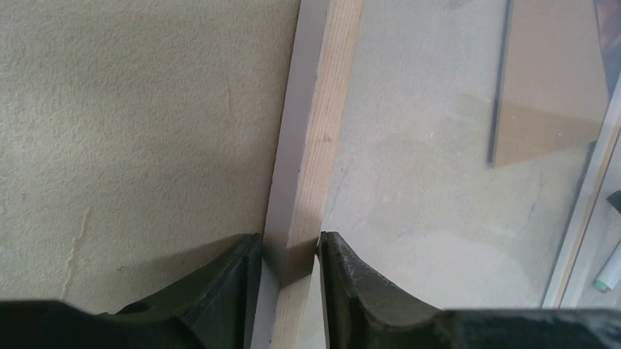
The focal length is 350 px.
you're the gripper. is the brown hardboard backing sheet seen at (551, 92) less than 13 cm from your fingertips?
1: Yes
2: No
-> 2
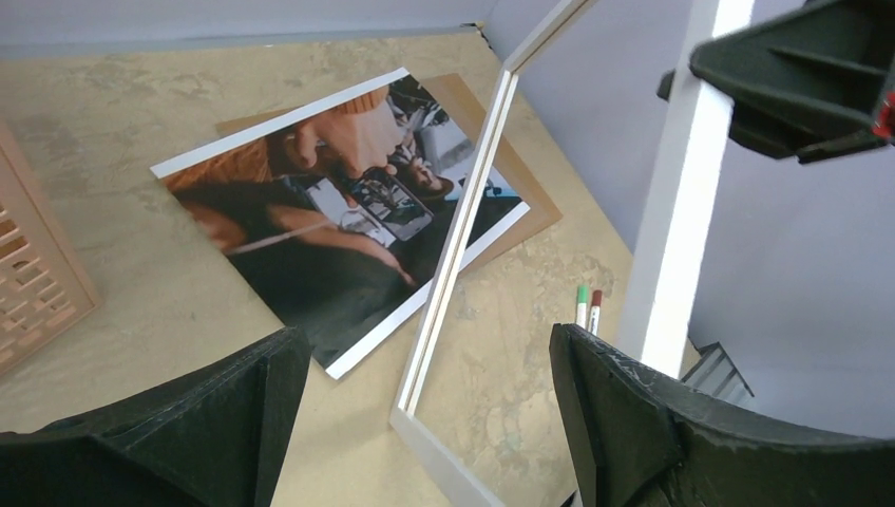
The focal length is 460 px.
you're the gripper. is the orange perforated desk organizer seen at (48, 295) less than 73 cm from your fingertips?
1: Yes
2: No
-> 1
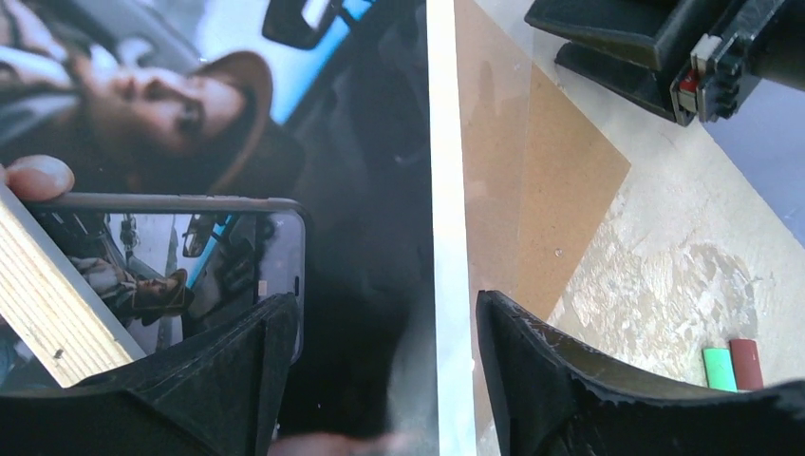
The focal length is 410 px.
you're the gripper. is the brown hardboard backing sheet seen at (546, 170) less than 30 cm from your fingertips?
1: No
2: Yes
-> 2
